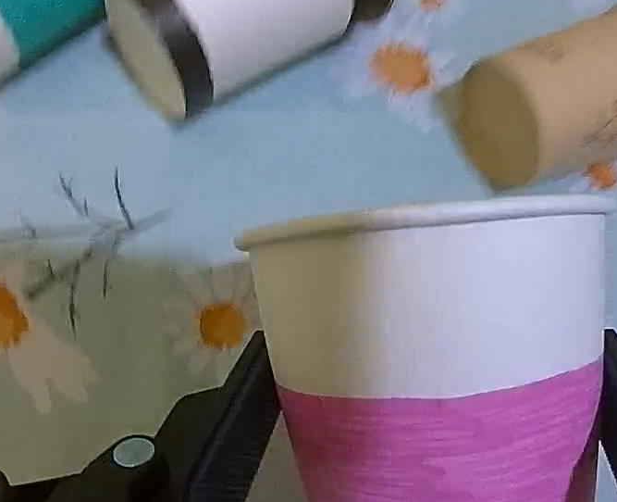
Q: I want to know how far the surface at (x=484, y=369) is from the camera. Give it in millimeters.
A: Approximately 77 millimeters.
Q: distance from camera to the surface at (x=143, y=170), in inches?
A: Approximately 7.6 inches.
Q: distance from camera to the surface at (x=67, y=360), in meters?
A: Approximately 0.163 meters.
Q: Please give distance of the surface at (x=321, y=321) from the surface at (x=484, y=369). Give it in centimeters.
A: Approximately 2.5 centimeters.
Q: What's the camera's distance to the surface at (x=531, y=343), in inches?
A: Approximately 3.0 inches.
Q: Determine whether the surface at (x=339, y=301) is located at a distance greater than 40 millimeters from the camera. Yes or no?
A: Yes.
